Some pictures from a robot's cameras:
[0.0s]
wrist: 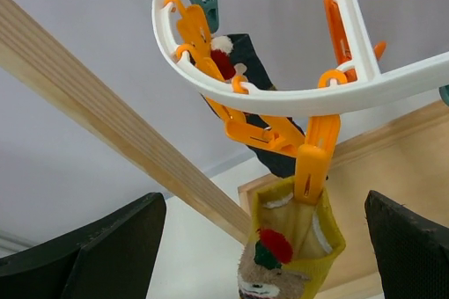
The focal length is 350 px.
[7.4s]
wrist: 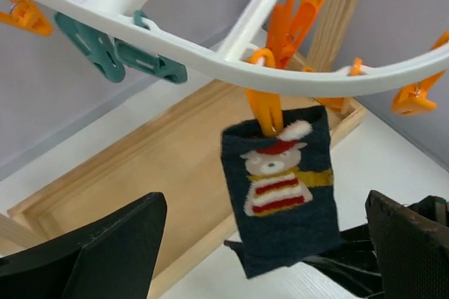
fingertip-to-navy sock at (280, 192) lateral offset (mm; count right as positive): 14
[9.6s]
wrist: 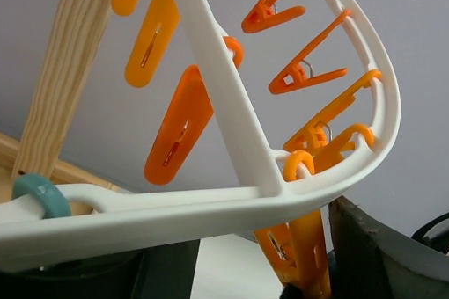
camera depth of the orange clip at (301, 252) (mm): 118
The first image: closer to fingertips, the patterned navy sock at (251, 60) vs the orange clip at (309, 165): orange clip
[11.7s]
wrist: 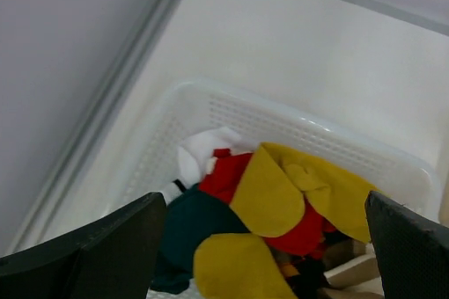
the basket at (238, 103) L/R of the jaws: left
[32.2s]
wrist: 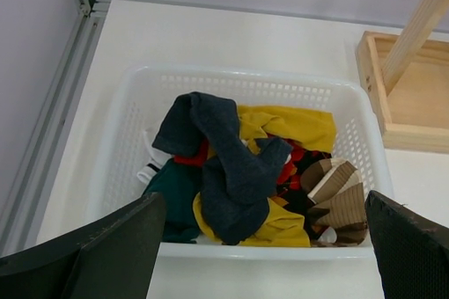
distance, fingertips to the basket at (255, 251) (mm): 223
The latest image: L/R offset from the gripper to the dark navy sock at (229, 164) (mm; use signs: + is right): -39
